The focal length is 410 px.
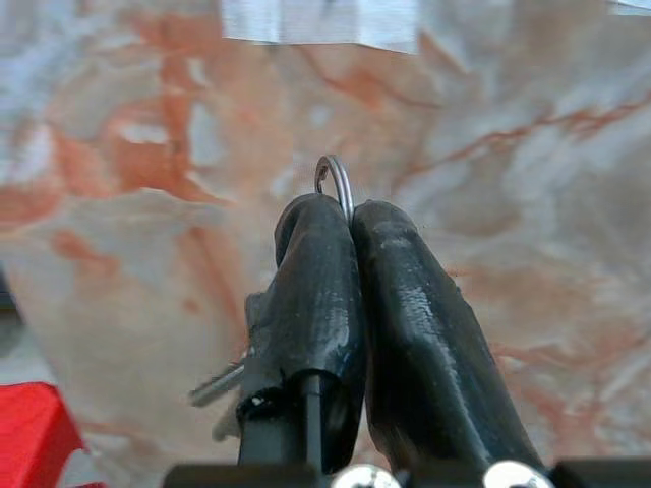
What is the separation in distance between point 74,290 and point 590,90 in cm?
35.0

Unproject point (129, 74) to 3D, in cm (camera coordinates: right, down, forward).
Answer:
(-10.0, -8.4, 21.4)

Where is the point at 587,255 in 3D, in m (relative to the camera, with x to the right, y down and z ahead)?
(0.207, 0.015, 0.320)

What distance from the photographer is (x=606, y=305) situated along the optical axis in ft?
1.15

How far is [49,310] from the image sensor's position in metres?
0.27

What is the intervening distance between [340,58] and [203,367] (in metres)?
0.23

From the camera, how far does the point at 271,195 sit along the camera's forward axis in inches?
10.03

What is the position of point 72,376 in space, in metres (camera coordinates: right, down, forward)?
(-0.176, 0.099, 0.290)

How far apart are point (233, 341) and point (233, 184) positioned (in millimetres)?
119

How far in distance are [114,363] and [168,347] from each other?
40 mm

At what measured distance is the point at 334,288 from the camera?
0.198ft

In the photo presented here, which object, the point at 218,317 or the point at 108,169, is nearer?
the point at 108,169

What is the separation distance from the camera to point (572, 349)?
0.37m

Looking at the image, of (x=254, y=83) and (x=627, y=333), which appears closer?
(x=254, y=83)

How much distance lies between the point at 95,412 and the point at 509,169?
345 mm

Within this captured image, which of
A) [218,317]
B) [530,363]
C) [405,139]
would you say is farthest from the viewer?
[530,363]

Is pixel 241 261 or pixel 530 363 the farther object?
pixel 530 363

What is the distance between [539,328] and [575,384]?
0.316 feet

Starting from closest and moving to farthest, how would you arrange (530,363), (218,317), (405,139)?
(405,139) < (218,317) < (530,363)

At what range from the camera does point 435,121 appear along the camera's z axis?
0.25 metres

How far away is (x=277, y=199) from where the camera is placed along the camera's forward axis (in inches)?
10.11

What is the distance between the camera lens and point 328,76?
229 mm

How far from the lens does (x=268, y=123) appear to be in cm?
23.6
